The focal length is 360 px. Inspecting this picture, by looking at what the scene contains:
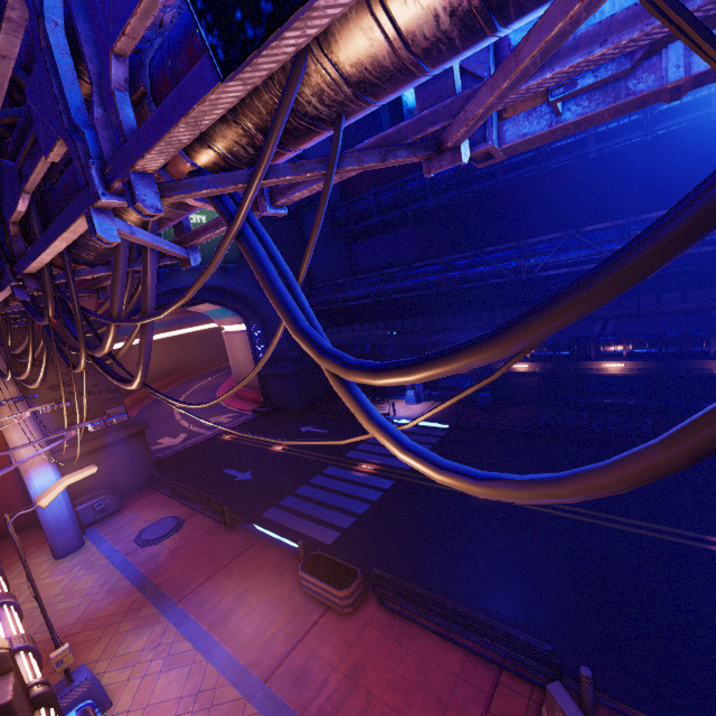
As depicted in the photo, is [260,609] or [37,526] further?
[37,526]

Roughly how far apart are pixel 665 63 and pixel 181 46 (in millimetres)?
3821

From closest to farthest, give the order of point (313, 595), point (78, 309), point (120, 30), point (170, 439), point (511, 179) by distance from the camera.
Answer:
point (120, 30) < point (78, 309) < point (313, 595) < point (511, 179) < point (170, 439)

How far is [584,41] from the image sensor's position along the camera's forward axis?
8.19 ft

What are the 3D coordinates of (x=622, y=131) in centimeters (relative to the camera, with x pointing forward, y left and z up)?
(2053, -1517, 1299)

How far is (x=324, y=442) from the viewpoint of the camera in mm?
4215

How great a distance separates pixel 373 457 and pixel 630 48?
20359mm

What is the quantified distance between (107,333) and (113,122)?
4.49 m

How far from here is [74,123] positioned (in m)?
3.44

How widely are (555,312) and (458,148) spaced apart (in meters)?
2.02

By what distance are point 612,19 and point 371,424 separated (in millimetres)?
3399

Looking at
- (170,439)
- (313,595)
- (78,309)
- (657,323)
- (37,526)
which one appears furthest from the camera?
(170,439)

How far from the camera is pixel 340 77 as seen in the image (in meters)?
2.55

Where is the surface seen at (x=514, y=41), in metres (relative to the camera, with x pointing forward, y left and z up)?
(3.28, -1.43, 2.90)

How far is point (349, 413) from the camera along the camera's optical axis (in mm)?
28984

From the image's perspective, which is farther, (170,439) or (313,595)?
(170,439)

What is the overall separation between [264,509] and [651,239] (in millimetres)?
18901

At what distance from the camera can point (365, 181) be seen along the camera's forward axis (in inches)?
1248

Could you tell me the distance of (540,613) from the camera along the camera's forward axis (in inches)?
395

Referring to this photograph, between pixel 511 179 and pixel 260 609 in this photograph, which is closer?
pixel 260 609

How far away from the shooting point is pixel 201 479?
22266 mm

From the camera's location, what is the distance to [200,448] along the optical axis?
91.0ft

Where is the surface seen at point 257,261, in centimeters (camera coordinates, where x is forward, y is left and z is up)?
(343, 96, 93)
